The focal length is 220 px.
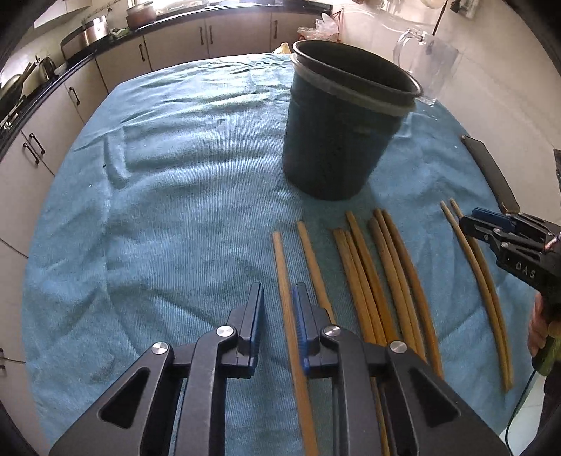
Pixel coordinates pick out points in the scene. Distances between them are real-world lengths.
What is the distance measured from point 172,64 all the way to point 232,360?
4.817ft

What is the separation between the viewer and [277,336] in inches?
4.66

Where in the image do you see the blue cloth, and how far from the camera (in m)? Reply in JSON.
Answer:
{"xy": [182, 182], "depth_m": 0.161}

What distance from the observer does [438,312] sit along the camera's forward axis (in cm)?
12.8

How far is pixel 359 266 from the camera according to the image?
0.138 meters

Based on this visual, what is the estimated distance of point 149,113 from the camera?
0.211 meters

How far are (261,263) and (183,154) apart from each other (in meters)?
0.126

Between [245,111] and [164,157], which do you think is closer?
[164,157]

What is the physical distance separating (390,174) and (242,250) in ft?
0.513

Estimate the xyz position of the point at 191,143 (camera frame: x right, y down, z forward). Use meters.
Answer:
(-0.084, -0.087, 0.183)

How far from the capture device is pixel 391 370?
0.055 m

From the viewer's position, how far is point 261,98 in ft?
0.742

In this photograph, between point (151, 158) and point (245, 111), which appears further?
point (245, 111)

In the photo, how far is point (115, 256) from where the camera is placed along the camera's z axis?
5.07 inches

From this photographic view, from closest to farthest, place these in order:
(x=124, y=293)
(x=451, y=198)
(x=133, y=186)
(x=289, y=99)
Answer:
1. (x=124, y=293)
2. (x=133, y=186)
3. (x=451, y=198)
4. (x=289, y=99)

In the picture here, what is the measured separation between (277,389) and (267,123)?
0.229m

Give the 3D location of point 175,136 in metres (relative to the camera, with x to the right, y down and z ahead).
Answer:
(-0.107, -0.101, 0.189)

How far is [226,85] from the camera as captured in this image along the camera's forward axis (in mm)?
244

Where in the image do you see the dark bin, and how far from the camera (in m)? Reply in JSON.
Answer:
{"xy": [337, 133], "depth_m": 0.109}
